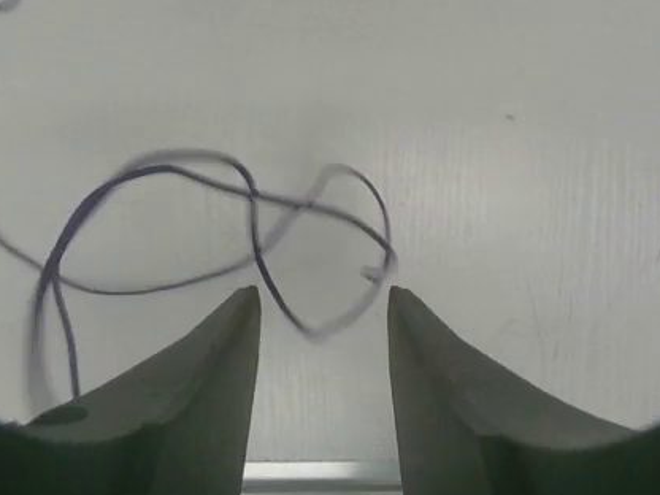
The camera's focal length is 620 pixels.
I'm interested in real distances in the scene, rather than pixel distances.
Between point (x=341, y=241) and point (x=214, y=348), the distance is 228 mm.
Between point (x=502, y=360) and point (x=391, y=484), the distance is 92 mm.
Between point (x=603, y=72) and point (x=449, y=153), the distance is 93 mm.
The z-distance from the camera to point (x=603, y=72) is 324 mm.
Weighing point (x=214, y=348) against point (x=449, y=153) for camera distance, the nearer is point (x=214, y=348).
